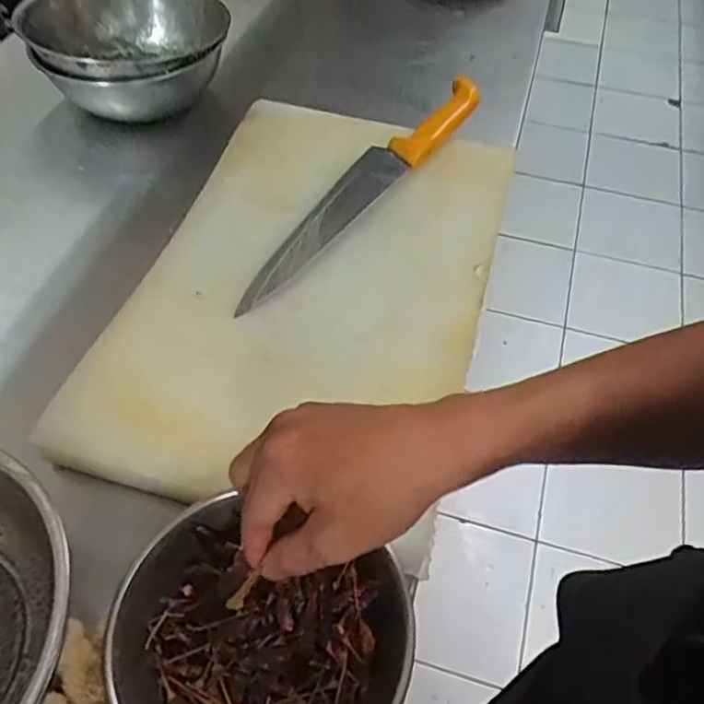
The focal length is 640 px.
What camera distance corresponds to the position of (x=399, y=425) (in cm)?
32.8

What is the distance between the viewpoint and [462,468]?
0.307m

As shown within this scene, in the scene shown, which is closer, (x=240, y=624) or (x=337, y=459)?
(x=337, y=459)

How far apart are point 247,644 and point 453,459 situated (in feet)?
0.606

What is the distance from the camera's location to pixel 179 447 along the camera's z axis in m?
0.475

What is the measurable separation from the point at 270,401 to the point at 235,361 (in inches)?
2.02

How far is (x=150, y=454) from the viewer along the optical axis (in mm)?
471

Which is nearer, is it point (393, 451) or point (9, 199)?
point (393, 451)

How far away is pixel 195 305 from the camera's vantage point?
55.6 cm

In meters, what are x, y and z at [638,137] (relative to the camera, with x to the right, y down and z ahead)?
(0.955, -0.715, 2.131)

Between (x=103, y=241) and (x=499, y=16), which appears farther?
(x=499, y=16)

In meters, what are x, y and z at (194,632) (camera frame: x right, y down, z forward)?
(-0.095, 0.170, 0.387)

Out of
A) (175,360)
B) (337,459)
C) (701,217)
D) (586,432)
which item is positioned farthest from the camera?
(701,217)

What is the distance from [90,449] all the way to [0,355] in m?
0.158

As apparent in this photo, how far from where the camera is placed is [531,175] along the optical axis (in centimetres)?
198.8

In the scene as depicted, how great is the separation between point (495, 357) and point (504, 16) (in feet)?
3.057

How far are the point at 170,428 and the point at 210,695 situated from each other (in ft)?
0.624

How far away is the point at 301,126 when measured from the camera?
0.703 meters

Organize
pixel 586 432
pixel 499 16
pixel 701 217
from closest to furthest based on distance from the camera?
1. pixel 586 432
2. pixel 499 16
3. pixel 701 217

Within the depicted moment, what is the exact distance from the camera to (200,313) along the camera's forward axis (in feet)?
1.804

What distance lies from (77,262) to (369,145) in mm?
321

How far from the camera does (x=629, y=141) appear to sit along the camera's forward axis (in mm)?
2132

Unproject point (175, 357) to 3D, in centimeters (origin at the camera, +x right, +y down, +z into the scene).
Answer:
(-14.4, 0.4, 52.2)
